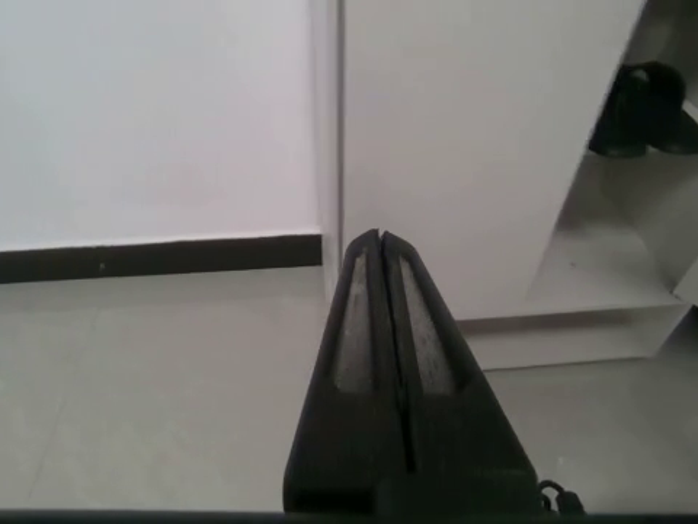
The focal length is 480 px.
Query: what is distance of the surface at (67, 277) to the camera
I need it in m. Leave out the unit.
Result: 0.712
Query: depth of the surface at (487, 160)
I need it in m. Leave out the unit.
Result: 0.416
Query: What's the difference between how far the surface at (207, 245) is and how far the surface at (50, 457) is from the camera? I need it in m. Leave out the unit.
Result: 0.175
